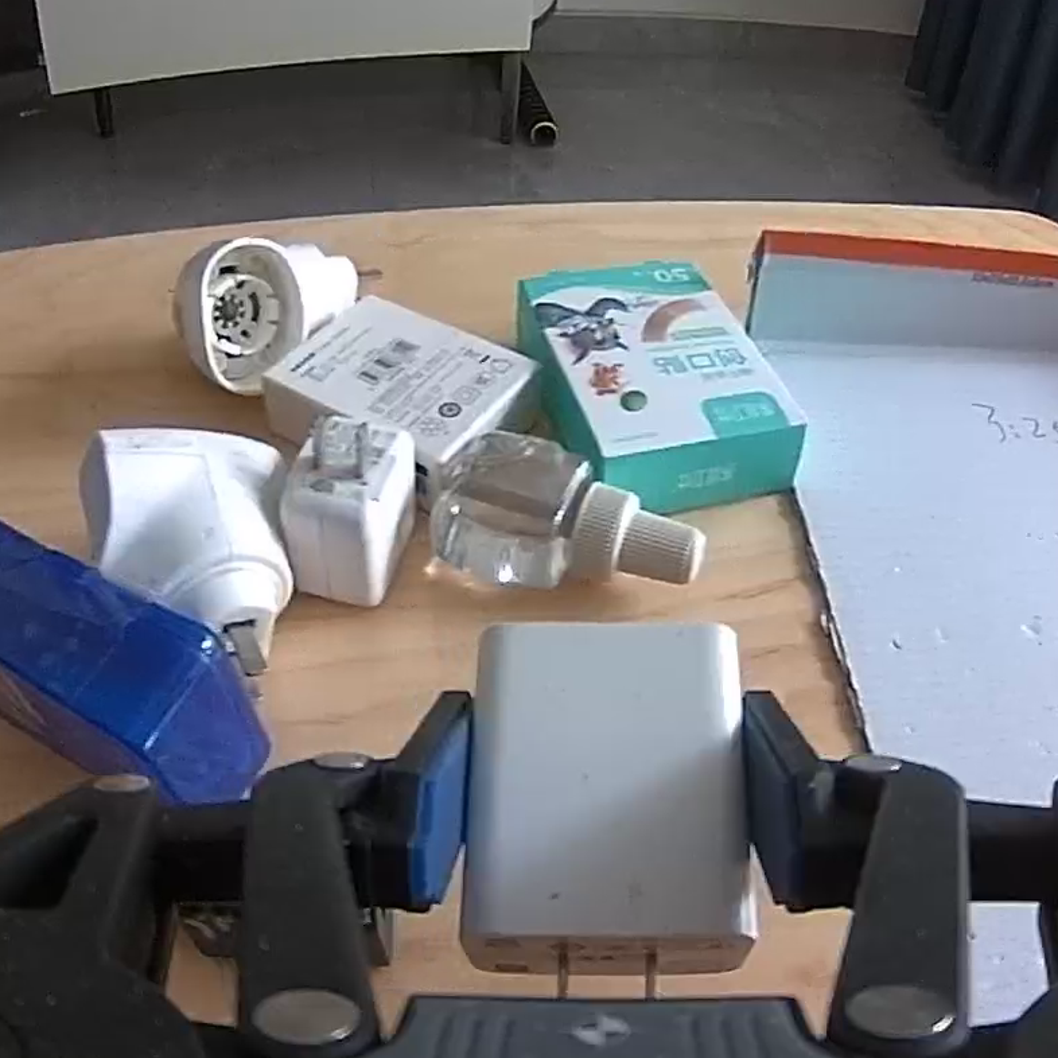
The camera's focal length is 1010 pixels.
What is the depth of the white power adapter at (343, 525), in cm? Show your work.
Real size ≈ 5.2 cm
Edge pixels: (329, 598), (365, 421)
Size in pixels = sqrt((365 - 329)^2 + (598 - 421)^2) = 181 px
Depth = focal length * real size / size in pixels = 1010 * 5.2 / 181 = 29.0 cm
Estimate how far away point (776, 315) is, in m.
0.391
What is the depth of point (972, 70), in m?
1.417
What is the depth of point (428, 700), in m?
0.276
